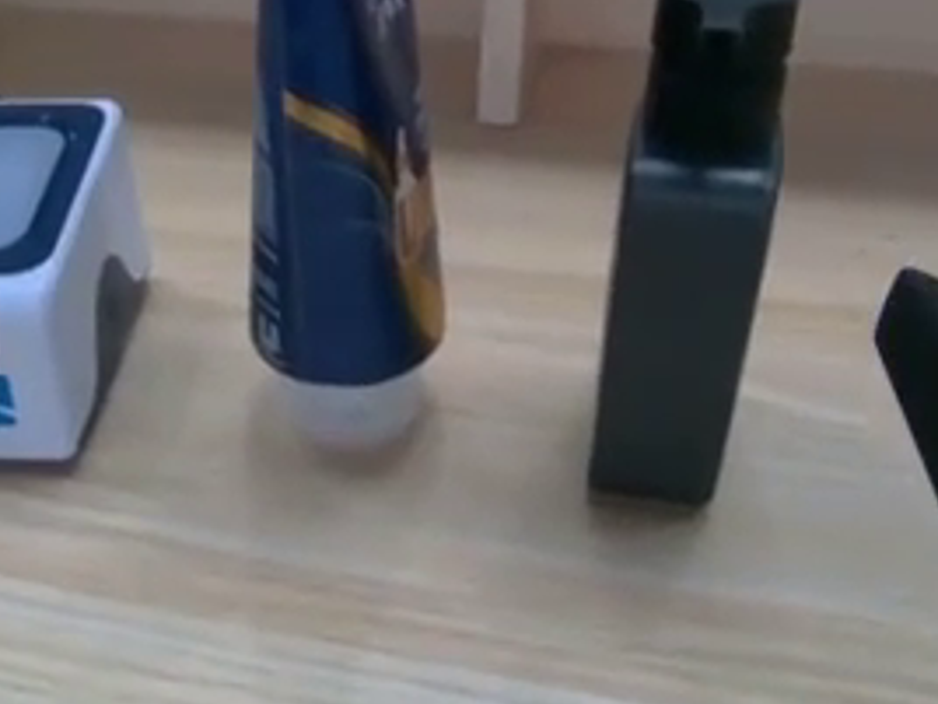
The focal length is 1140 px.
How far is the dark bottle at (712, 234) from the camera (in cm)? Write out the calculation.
Actual span ≈ 3.3 cm
Edge pixels: (621, 220), (766, 243)
Span in pixels = sqrt((766 - 621)^2 + (243 - 220)^2) = 147 px
Depth = focal length * actual span / span in pixels = 1140 * 3.3 / 147 = 25.6 cm
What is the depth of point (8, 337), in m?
0.315
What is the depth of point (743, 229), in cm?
25.5
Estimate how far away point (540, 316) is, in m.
0.393
